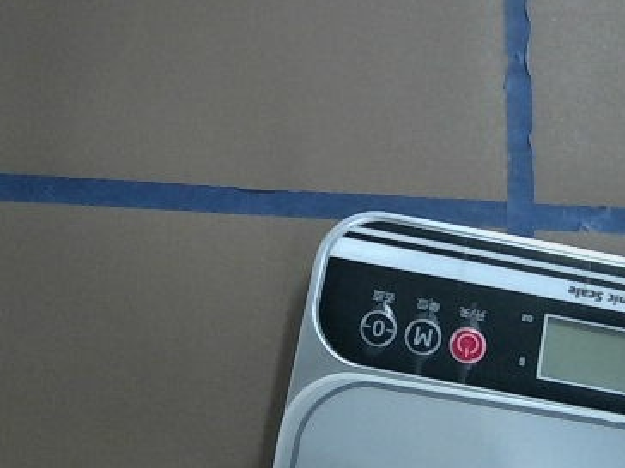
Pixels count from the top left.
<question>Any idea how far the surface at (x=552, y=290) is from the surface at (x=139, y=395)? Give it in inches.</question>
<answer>5.6 in.</answer>
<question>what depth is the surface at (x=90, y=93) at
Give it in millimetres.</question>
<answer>296 mm.</answer>
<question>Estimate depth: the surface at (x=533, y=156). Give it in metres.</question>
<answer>0.289 m.</answer>
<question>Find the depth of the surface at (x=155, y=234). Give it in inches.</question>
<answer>11.1 in.</answer>
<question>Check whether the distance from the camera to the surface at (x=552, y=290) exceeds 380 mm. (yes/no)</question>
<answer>No.</answer>
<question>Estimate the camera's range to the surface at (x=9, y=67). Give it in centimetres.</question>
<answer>29.9 cm.</answer>
